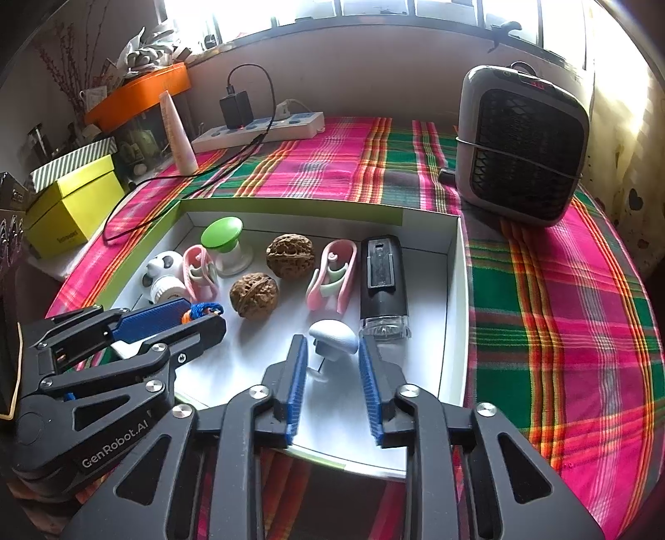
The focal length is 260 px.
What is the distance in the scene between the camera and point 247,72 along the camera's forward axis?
40.0 cm

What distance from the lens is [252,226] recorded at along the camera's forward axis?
20.9cm

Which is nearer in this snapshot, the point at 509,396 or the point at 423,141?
the point at 509,396

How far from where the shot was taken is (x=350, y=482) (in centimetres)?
9.3

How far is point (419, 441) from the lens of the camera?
0.182 ft

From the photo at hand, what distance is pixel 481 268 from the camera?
0.161 metres

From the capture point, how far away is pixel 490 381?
0.112 metres

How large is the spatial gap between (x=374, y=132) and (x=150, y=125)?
18.40 inches

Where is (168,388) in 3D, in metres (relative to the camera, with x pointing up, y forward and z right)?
(-0.041, 0.076, -0.061)

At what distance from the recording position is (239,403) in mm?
72

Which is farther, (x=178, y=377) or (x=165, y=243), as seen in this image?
(x=165, y=243)

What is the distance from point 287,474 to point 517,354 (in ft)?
0.470

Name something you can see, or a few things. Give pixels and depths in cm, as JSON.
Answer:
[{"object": "small white mushroom-shaped knob", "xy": [333, 337], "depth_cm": 11.6}]

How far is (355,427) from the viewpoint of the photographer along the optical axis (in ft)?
0.360

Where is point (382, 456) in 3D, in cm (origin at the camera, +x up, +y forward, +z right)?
(-8.4, 9.8, 2.5)

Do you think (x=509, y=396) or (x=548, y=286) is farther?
(x=548, y=286)

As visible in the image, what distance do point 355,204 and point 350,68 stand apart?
0.413m

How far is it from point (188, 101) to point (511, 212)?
0.690 m
